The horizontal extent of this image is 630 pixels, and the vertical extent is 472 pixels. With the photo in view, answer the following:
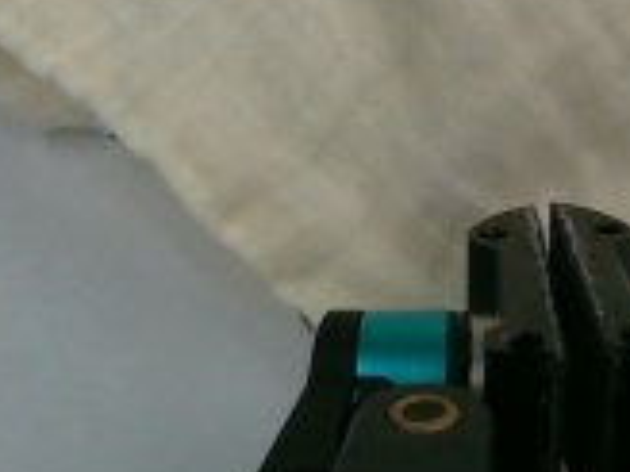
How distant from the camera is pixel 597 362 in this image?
6.9 cm

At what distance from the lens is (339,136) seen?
0.329 feet

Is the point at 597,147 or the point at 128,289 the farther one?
the point at 128,289

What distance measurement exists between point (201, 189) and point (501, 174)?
0.036 metres

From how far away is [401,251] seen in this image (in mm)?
100

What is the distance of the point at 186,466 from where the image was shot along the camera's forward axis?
0.359 feet

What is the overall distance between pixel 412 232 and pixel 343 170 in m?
0.011

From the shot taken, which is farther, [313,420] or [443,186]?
[443,186]

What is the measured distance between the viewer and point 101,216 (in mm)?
131

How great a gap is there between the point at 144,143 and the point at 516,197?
0.046 meters

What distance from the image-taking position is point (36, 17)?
112mm

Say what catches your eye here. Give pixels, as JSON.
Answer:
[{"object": "cloth", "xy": [451, 1]}]

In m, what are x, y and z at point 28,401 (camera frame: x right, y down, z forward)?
(-0.037, 0.022, 0.119)

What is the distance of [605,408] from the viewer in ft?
0.224

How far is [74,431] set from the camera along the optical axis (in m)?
0.115

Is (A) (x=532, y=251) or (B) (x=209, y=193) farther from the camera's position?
(B) (x=209, y=193)

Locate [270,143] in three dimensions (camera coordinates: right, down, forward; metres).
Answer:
(-0.005, -0.011, 0.103)

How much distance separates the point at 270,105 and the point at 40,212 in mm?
48
